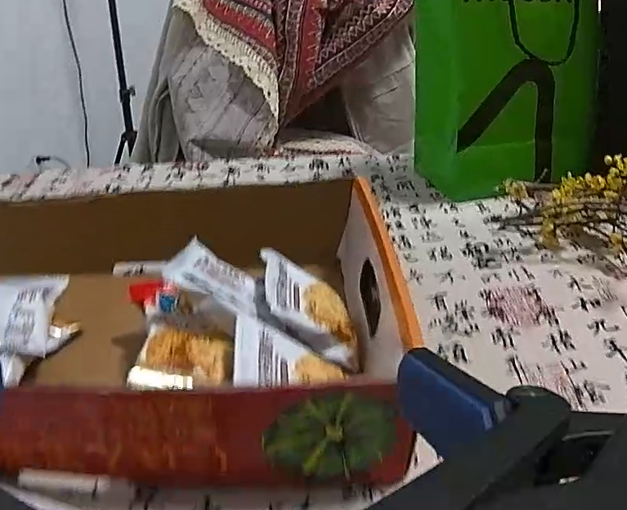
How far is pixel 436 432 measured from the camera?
116 millimetres

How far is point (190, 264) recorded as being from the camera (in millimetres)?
324

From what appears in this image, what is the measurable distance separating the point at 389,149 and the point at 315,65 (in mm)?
272

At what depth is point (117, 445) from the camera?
25.5 centimetres

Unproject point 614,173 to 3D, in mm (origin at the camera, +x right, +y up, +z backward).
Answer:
(253, 61, -459)

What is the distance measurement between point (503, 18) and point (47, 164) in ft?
4.967

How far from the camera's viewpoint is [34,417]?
0.243 meters

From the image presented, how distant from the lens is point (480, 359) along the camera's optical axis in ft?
1.195

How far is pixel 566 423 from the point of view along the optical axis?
8.6cm

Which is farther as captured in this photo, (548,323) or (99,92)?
(99,92)

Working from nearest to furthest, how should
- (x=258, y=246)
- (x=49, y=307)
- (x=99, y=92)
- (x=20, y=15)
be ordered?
(x=49, y=307)
(x=258, y=246)
(x=20, y=15)
(x=99, y=92)

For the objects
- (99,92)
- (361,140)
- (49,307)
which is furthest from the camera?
(99,92)

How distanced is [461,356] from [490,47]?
0.952 feet

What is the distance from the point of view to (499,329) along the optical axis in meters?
0.387

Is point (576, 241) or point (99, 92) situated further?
point (99, 92)

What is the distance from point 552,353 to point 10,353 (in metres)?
0.330

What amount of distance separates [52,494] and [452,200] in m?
0.436

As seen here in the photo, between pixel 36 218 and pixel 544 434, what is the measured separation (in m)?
0.440

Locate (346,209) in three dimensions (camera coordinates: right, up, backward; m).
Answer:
(0.025, 0.033, -0.453)

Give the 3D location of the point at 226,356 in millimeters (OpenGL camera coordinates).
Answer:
(-43, -51, -302)

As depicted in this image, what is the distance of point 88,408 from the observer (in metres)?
0.241

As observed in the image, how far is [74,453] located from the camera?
0.257 meters

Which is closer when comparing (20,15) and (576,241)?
(576,241)
